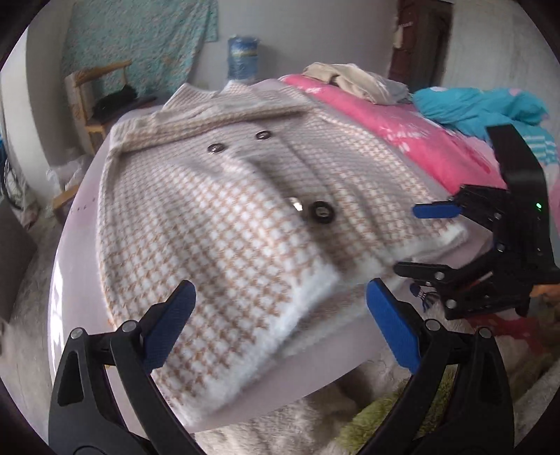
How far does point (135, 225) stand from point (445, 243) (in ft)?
1.132

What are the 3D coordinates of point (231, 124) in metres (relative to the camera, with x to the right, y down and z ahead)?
(-0.091, -0.181, 0.357)

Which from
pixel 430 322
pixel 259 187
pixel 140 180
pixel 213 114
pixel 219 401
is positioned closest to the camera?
pixel 430 322

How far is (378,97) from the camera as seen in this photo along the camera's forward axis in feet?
1.829

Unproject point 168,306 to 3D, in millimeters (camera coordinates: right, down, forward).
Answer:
(-48, 36, 78)

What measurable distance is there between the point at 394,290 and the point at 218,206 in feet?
0.630

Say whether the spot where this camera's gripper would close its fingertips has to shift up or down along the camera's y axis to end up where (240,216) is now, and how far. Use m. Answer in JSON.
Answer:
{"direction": "up", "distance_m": 0.041}

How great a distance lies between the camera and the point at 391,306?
0.079 meters

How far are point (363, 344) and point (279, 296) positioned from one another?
84 millimetres

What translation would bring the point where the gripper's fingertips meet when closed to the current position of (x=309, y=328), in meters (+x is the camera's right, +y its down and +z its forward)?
(0.020, 0.041, 0.010)

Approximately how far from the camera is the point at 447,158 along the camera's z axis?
1.061ft

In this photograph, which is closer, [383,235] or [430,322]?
[430,322]

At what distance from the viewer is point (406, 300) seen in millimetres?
177

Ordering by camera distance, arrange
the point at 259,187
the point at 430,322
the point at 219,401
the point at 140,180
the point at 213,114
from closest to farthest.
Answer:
the point at 430,322, the point at 219,401, the point at 259,187, the point at 140,180, the point at 213,114

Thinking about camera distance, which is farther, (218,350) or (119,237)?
(119,237)

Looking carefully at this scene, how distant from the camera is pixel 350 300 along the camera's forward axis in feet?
0.532

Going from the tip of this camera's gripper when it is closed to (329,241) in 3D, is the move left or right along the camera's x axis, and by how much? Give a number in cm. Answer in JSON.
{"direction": "right", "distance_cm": 4.4}

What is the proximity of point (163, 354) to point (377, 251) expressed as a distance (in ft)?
0.615

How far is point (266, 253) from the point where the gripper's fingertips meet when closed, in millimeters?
45

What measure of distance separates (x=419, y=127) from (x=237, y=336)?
1.867ft

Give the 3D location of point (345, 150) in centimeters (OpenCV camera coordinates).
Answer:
(10.5, -11.9, 32.8)

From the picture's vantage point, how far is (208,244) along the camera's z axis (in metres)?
0.177

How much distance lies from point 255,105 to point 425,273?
399mm

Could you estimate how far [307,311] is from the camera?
0.461ft

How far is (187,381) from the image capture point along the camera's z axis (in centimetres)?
9.9

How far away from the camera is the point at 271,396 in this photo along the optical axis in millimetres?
114

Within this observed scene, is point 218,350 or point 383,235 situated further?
point 383,235
